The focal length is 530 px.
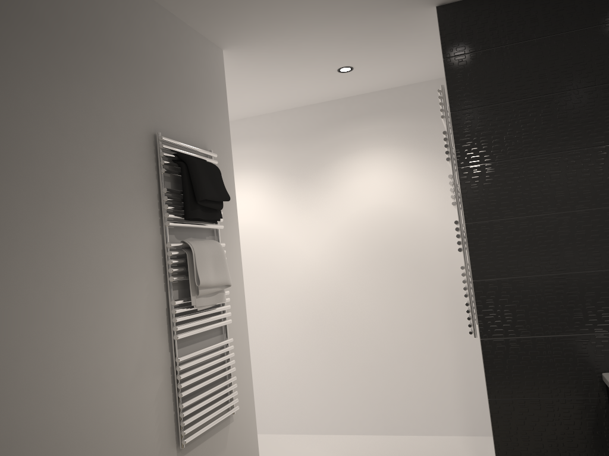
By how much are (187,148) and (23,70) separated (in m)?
0.86

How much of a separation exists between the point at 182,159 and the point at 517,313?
1.70 metres

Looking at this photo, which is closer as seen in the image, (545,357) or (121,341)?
(121,341)

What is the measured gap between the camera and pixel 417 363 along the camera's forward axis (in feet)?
12.4

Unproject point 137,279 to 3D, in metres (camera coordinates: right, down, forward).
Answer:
(-0.63, 0.26, 2.00)

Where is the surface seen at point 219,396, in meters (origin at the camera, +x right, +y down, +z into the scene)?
(-0.38, 0.83, 2.36)

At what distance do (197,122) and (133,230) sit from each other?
783 millimetres

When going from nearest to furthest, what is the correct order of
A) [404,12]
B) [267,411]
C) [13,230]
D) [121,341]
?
1. [13,230]
2. [121,341]
3. [404,12]
4. [267,411]

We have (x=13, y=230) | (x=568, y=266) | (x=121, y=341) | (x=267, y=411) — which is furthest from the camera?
(x=267, y=411)

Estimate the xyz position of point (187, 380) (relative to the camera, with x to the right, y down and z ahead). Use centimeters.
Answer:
(-48, 70, 216)

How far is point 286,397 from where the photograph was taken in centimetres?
409

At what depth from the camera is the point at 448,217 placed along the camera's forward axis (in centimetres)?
376

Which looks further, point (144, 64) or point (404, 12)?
point (404, 12)

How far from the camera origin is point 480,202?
8.41 feet

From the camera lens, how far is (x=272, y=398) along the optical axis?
4.12 meters

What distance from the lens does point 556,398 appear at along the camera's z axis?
7.88 ft

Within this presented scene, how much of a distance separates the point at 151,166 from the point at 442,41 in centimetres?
157

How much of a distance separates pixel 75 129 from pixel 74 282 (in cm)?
52

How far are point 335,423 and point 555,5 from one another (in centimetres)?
310

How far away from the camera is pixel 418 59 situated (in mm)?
3414

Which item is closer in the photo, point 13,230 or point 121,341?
point 13,230

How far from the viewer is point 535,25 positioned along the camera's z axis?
253 centimetres

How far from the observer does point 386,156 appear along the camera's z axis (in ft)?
12.9
